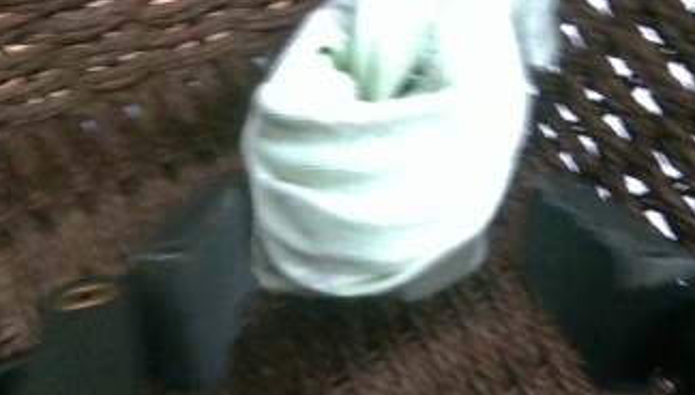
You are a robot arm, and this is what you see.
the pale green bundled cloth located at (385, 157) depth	8 centimetres
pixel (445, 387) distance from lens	13 centimetres
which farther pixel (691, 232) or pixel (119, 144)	Pixel (119, 144)
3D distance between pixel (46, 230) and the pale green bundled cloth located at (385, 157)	11 centimetres
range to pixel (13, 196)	13 centimetres
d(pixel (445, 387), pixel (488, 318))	2 centimetres
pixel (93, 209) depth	13 centimetres
